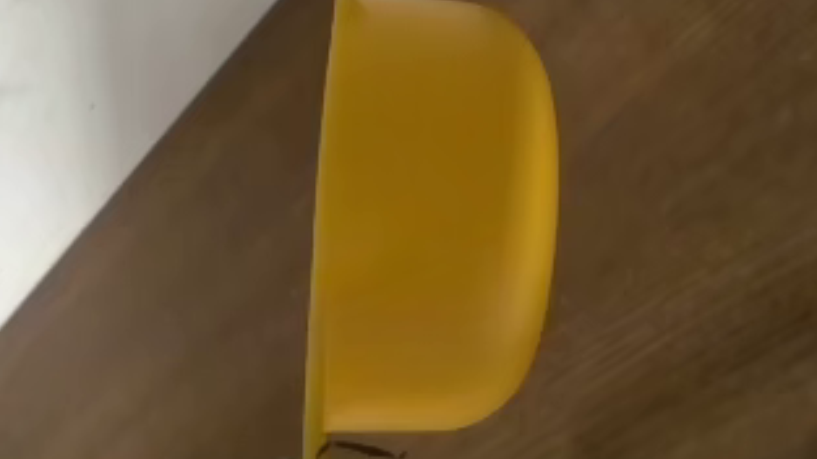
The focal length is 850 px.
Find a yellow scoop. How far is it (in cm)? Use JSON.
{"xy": [439, 126], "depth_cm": 10.4}
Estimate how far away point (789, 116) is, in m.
0.257
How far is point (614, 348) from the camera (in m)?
0.290
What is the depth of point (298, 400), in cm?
38.2
